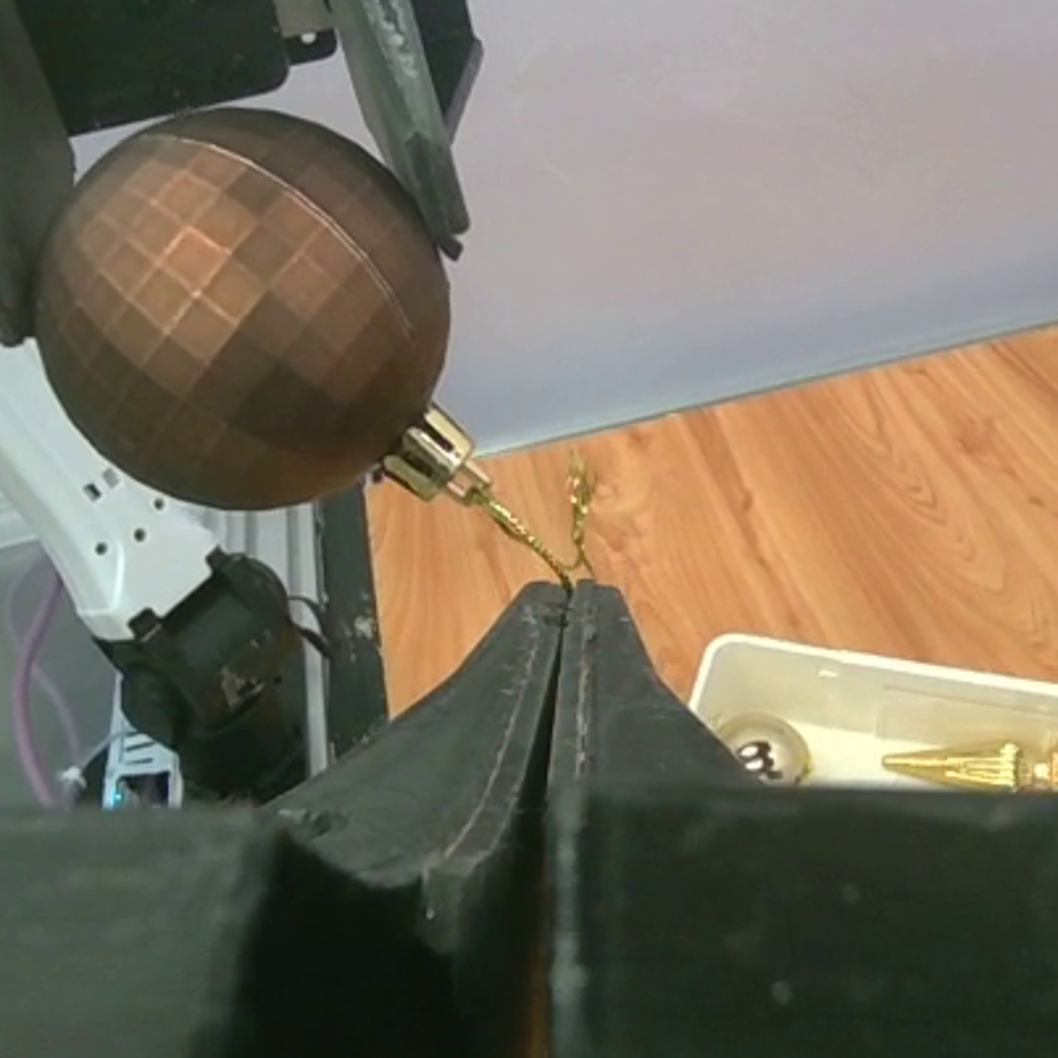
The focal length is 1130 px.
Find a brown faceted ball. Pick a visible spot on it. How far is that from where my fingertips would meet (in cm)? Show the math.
Where the fingertips would meet: at (559, 612), depth ≈ 14.9 cm
Brown faceted ball: at (240, 290), depth ≈ 11.7 cm
Ahead = object depth - fingertip depth = 11.7 - 14.9 = -3.2 cm
Right of the fingertips ≈ -3.2 cm
Down from the fingertips ≈ -3.7 cm
Distance = √(ahead² + right² + down²) = √((-3.2)² + (-3.2)² + (-3.7)²) = 5.8 cm
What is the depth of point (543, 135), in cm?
78.5
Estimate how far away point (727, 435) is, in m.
0.836
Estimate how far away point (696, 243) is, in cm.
86.5
